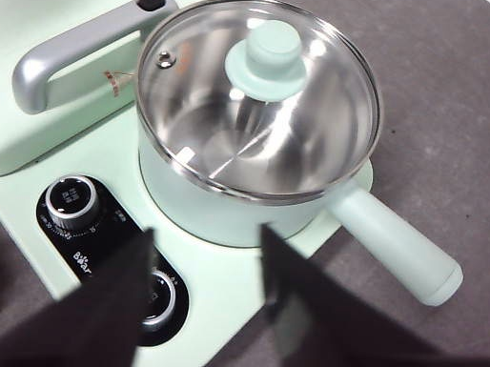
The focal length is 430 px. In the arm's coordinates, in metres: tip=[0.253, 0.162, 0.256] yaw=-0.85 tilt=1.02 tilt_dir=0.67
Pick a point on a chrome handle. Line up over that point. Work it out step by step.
Chrome handle: at (75, 48)
Spot straight below the gripper: (179, 360)
Offset right in the image ≈ -0.083 m
Offset up in the image ≈ 0.175 m
Image right, in the arm's axes = (cos(yaw), sin(yaw)) = (cos(-0.85), sin(-0.85)) = (0.660, -0.751)
Image up, in the arm's axes = (-sin(yaw), cos(yaw)) = (0.751, 0.660)
Move = offset right * image right + offset up * image up = -0.083 * (0.660, -0.751) + 0.175 * (0.751, 0.660) = (0.077, 0.178) m
Goal = tip + move = (0.253, 0.162) + (0.077, 0.178) = (0.330, 0.340) m
Length of the move = sqrt(0.077^2 + 0.178^2) = 0.194 m
Lined up to begin with (within 0.02 m)? 0.194 >= 0.02, so no
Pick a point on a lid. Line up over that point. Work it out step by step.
Lid: at (260, 95)
Spot straight below the gripper: (179, 360)
Offset right in the image ≈ 0.036 m
Offset up in the image ≈ 0.116 m
Image right, in the arm's axes = (cos(yaw), sin(yaw)) = (cos(-0.85), sin(-0.85)) = (0.660, -0.751)
Image up, in the arm's axes = (-sin(yaw), cos(yaw)) = (0.751, 0.660)
Move = offset right * image right + offset up * image up = 0.036 * (0.660, -0.751) + 0.116 * (0.751, 0.660) = (0.111, 0.050) m
Goal = tip + move = (0.253, 0.162) + (0.111, 0.050) = (0.364, 0.212) m
Length of the move = sqrt(0.111^2 + 0.050^2) = 0.122 m
Lined up to begin with (within 0.02 m)? 0.122 >= 0.02, so no
